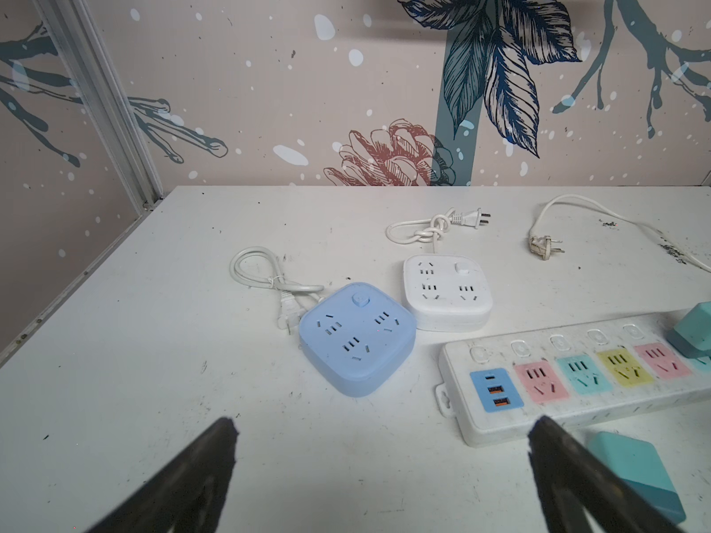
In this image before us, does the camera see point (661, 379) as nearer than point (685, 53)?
Yes

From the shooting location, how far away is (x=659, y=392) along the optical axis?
23.3 cm

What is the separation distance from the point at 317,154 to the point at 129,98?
31.2 cm

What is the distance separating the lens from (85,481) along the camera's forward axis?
23.8cm

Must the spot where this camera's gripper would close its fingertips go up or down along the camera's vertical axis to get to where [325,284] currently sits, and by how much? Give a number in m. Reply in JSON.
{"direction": "up", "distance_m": 0.029}

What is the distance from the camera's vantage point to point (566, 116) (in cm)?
54.7

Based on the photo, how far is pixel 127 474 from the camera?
24.0 centimetres

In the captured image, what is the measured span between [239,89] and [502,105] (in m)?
0.47

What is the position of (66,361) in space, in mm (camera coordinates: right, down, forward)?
(-274, 85, 314)

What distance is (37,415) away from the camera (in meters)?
0.28

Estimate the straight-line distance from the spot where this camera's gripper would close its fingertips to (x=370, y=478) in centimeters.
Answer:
16.6

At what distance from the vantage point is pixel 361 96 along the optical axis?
1.733 ft

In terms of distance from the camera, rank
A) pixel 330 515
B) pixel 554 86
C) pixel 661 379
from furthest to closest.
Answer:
pixel 554 86 → pixel 661 379 → pixel 330 515

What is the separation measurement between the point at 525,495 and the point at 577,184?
2.103 ft

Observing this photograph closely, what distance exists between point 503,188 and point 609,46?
0.904ft

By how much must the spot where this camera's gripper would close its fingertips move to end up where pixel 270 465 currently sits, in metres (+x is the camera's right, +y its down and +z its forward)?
(-0.071, 0.093, 0.143)

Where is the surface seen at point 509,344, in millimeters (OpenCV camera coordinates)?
(146, 69, 272)

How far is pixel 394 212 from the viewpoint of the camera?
0.51 m

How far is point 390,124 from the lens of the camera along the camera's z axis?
55.4 cm

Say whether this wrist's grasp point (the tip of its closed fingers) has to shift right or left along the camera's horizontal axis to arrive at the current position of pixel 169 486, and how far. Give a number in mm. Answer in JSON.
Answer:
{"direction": "left", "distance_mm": 49}

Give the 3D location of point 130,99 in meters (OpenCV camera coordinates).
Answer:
(-0.371, -0.261, 0.527)

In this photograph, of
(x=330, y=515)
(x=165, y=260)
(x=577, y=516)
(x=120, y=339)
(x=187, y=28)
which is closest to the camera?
(x=577, y=516)

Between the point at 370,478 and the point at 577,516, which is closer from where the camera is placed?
the point at 577,516

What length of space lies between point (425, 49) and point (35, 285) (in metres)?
0.64

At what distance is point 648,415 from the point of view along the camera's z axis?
0.25m

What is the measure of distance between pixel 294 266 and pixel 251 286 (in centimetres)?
5.9

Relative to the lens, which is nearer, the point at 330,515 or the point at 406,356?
the point at 330,515
